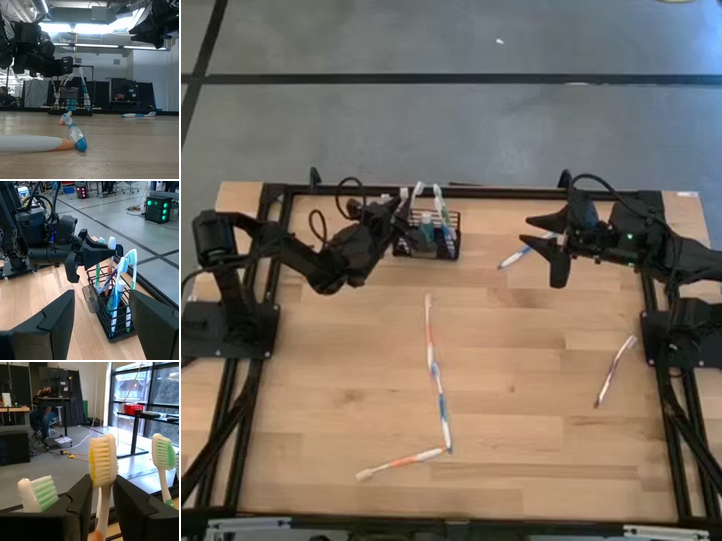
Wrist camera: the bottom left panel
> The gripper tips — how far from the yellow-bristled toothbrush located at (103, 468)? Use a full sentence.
From the end effector fingertips to the yellow-bristled toothbrush located at (103, 468) it is 1.6 cm.
